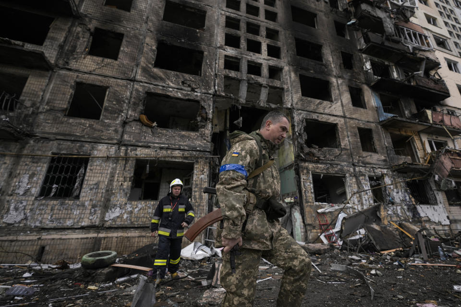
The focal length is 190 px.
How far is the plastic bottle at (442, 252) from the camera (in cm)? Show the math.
Edge pixels: (440, 246), (443, 260)
True span ~ 40.9 cm
Apparent span = sqrt((443 - 440)**2 + (260 - 246)**2) = 14 px
Distance = focal length * true span / apparent span = 190 * 40.9 / 14 = 555.1 cm
